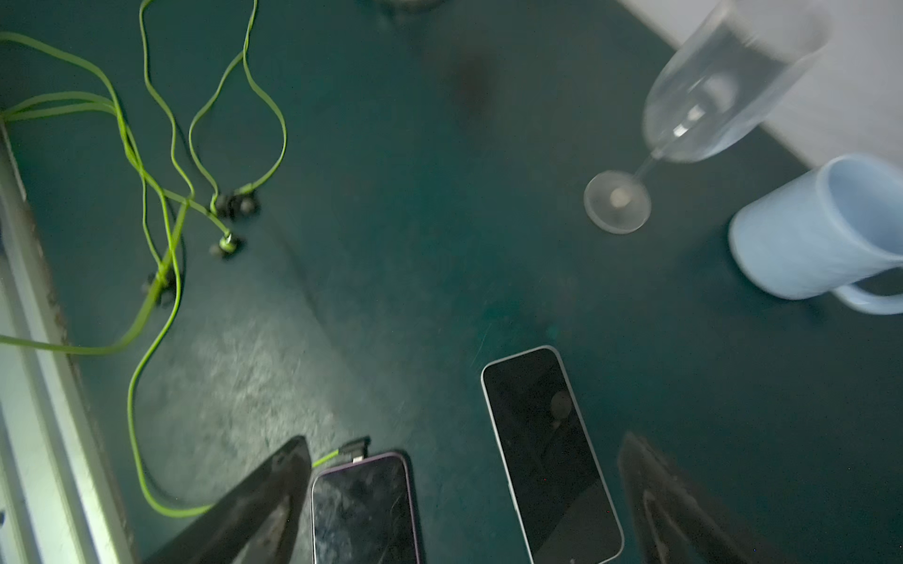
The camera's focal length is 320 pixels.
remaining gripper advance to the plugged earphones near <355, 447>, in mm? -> 105 mm
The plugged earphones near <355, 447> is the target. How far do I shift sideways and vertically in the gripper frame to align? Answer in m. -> 0.083 m to the left; 0.137 m down
